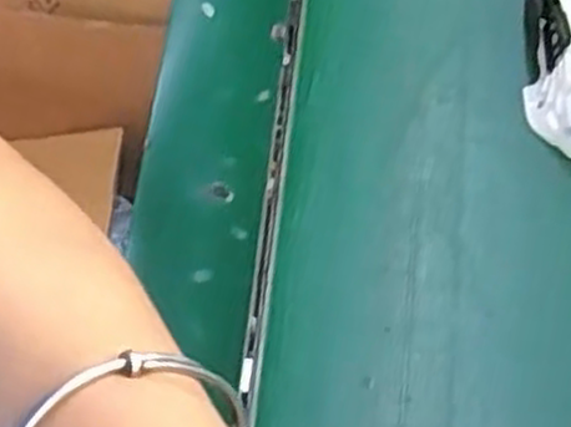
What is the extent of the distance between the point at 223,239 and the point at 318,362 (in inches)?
2.37

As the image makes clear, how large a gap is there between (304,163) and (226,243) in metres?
0.050

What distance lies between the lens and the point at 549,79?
14.60 inches

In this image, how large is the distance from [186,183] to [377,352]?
0.100 metres

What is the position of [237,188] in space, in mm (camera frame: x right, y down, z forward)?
(-18, -9, 361)

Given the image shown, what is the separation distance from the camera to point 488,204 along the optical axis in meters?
0.361

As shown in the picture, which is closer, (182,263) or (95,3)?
(182,263)

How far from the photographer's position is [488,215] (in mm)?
359

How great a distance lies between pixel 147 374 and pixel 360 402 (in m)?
0.118

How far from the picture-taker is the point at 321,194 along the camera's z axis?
1.202ft

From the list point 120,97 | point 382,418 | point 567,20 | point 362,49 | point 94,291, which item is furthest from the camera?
point 120,97

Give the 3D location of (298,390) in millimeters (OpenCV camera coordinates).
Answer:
(5, 64, 328)

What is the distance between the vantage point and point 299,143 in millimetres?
379

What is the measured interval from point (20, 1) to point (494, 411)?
685 millimetres

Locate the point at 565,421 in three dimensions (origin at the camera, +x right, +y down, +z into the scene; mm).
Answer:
(101, 74, 320)

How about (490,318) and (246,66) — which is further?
(246,66)

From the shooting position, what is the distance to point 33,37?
33.69 inches

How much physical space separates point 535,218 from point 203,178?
5.16 inches

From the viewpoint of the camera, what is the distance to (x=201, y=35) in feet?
1.315

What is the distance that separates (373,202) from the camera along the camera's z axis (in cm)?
36.2

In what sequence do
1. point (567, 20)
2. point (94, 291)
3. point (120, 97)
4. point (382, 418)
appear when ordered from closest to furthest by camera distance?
1. point (94, 291)
2. point (382, 418)
3. point (567, 20)
4. point (120, 97)

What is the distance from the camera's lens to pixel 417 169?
0.367 metres

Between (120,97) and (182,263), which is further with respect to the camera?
(120,97)
